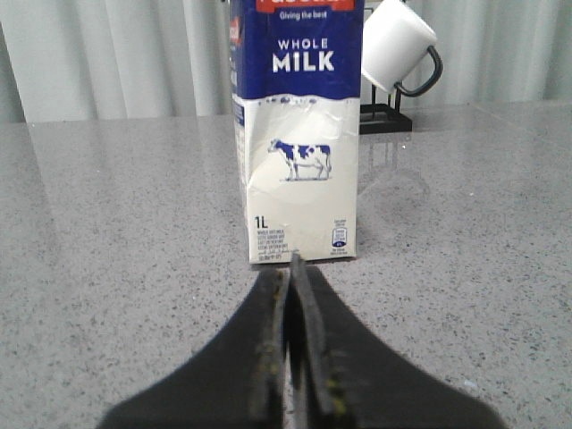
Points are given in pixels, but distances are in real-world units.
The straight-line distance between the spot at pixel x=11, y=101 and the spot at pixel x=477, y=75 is 31 inches.
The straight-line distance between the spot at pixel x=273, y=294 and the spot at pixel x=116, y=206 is 13 inches.
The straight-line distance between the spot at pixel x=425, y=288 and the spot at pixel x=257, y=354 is 9 inches.
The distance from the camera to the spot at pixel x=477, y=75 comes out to 30 inches.
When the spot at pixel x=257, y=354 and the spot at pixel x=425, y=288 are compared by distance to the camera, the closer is the spot at pixel x=257, y=354.
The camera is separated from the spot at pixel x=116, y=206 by 16 inches.
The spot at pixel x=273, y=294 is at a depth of 4 inches.
